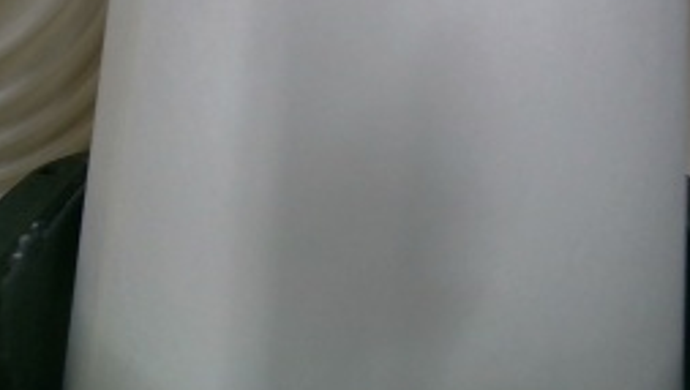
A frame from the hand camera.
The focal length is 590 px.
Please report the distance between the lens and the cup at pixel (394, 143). About 57mm from the camera.
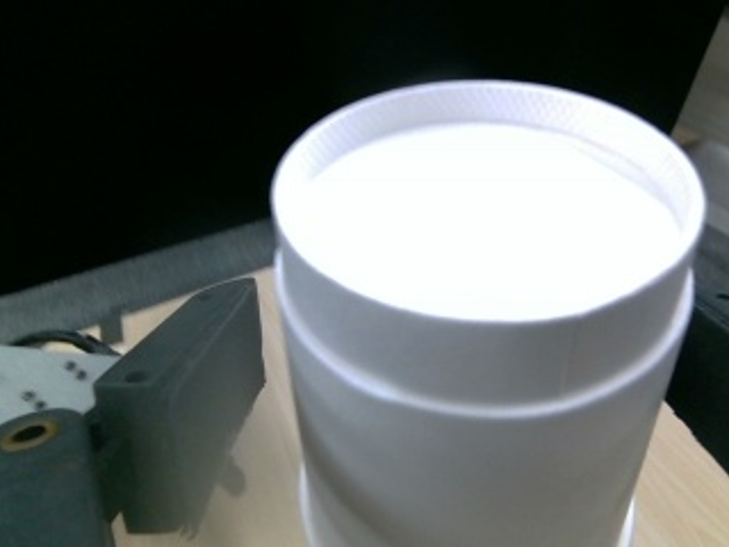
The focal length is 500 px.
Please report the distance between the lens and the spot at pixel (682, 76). About 1157mm from the camera.
